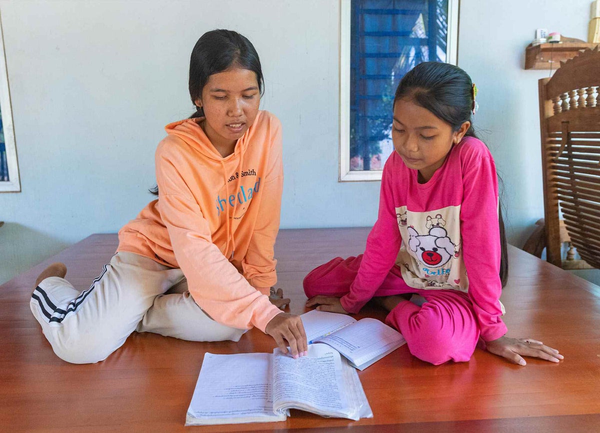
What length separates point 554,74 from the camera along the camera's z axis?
6.84 ft

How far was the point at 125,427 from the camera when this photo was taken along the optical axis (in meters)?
0.96

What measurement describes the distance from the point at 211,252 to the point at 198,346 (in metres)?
0.31

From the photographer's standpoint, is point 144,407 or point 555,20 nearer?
point 144,407

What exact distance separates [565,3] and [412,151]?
1858 mm

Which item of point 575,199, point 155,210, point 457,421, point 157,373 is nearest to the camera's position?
point 457,421

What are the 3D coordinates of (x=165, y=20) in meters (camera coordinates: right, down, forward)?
(-0.66, -0.96, 2.25)

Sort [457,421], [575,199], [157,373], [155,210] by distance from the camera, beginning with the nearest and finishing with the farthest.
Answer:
[457,421]
[157,373]
[155,210]
[575,199]

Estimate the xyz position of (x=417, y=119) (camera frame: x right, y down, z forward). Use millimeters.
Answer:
(298, -245, 1156)

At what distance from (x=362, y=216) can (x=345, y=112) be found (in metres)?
0.59

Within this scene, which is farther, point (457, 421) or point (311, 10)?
point (311, 10)

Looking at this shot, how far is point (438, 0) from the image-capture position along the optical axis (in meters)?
2.33

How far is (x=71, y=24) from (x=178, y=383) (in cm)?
191

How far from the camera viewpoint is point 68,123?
7.59ft

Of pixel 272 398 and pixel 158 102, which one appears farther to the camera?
pixel 158 102

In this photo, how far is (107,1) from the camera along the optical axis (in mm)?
2217

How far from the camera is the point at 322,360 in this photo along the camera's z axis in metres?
1.15

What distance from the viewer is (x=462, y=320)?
1.23 metres

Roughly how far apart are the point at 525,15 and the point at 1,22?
2598 millimetres

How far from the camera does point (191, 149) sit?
4.38 ft

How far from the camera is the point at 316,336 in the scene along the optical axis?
1288 mm

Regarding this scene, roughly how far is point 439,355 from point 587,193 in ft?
4.32

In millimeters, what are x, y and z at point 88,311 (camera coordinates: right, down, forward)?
(-598, 270, 1295)
